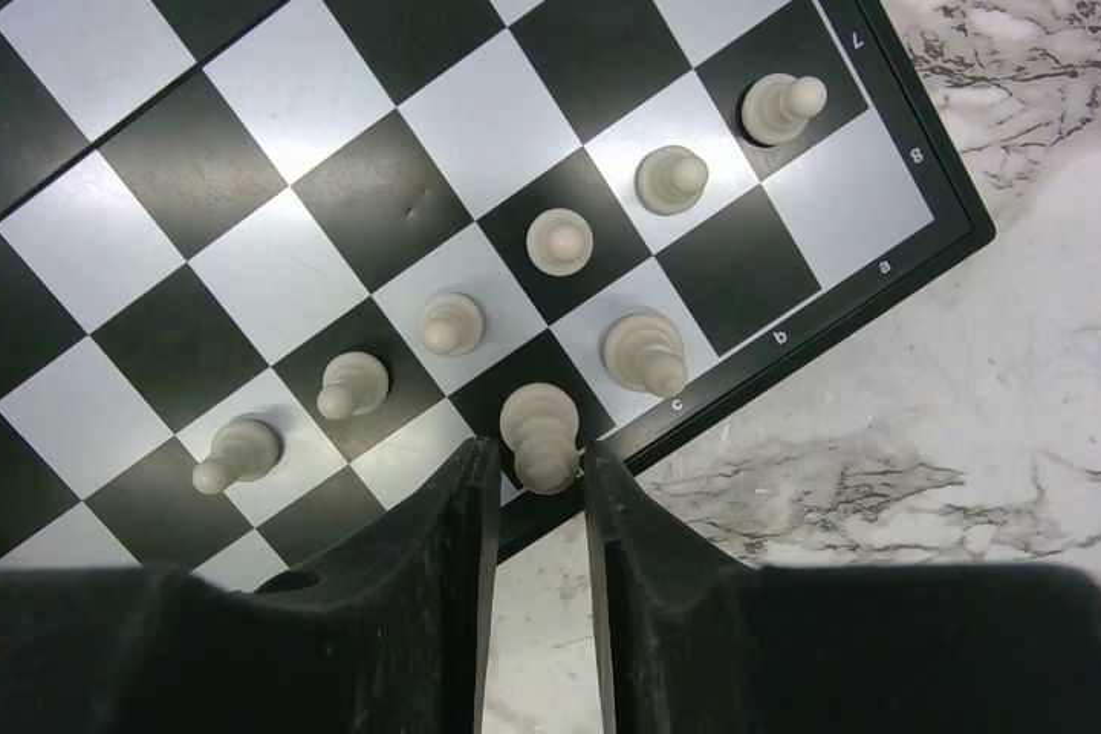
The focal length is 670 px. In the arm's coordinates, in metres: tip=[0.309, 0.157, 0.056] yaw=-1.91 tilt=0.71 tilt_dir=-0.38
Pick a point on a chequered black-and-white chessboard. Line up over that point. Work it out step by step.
Chequered black-and-white chessboard: pixel (279, 268)
Where the gripper would land: (540, 455)
Gap right in the picture ≈ -0.063 m
Gap up in the picture ≈ 0.043 m
Picture right, in the arm's axes = (cos(yaw), sin(yaw)) = (cos(-1.91), sin(-1.91)) = (-0.333, -0.943)
Picture up, in the arm's axes = (-sin(yaw), cos(yaw)) = (0.943, -0.333)
Move = gap right × picture right + gap up × picture up = -0.063 × (-0.333, -0.943) + 0.043 × (0.943, -0.333) = (0.062, 0.045) m
Goal = tip + move = (0.309, 0.157) + (0.062, 0.045) = (0.371, 0.202) m
Length of the move = √(0.062² + 0.045²) = 0.077 m
Lined up to begin with (within 0.02 m)? 0.077 ≥ 0.02, so no
